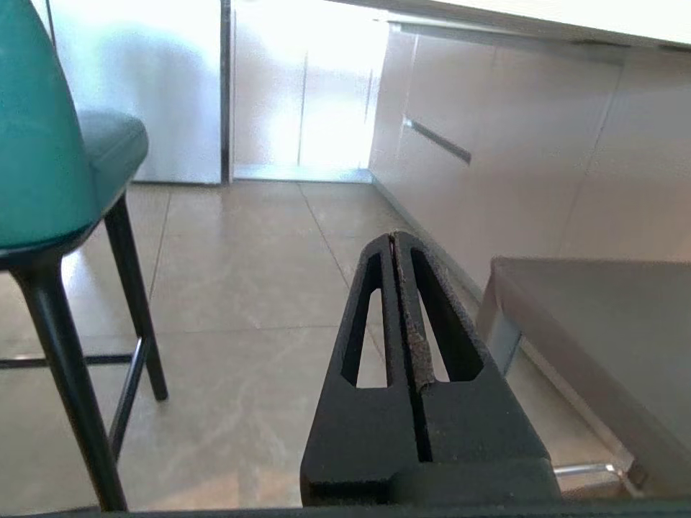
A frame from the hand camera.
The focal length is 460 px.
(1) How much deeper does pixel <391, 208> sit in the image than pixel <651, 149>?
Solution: Estimated 137 cm.
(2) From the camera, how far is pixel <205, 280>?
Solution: Depth: 148 cm.
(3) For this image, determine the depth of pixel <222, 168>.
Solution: The camera is 222 cm from pixel <222, 168>.
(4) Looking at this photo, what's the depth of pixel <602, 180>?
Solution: The camera is 96 cm from pixel <602, 180>.
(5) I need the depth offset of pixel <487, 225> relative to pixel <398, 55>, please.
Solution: I'd say -61 cm.
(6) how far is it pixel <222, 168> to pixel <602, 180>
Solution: About 170 cm, straight-line.
